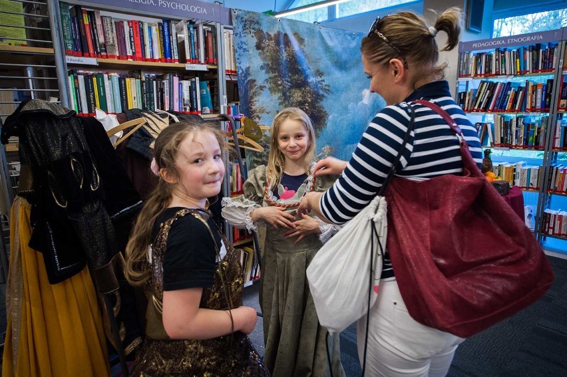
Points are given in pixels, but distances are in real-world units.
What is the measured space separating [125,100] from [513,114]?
449cm

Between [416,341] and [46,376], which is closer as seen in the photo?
[416,341]

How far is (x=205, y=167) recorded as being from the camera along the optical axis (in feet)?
3.48

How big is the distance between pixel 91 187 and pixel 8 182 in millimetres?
716

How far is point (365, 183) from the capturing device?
91cm

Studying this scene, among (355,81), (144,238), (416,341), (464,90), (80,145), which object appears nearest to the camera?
(416,341)

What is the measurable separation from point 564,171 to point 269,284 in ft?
13.0

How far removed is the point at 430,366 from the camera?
3.39 feet

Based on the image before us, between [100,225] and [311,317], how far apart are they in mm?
1031

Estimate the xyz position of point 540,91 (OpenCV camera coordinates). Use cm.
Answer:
(296, -112, 404)

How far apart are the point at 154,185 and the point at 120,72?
1.44 m

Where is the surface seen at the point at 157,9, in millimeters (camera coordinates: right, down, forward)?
(-786, -1115, 2184)

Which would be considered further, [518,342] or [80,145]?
[518,342]

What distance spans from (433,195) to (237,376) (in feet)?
2.51

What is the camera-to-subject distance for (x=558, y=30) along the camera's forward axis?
12.5ft

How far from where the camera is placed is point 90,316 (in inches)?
62.8

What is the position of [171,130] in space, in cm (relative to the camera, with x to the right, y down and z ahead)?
(-36, -19, 113)

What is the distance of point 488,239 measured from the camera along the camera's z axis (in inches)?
32.3

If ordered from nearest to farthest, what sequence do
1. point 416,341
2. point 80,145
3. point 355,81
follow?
point 416,341 < point 80,145 < point 355,81

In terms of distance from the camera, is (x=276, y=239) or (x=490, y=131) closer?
(x=276, y=239)

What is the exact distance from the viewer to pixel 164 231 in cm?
95

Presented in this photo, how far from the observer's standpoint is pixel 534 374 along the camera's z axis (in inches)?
79.6

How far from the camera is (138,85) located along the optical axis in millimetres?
2449
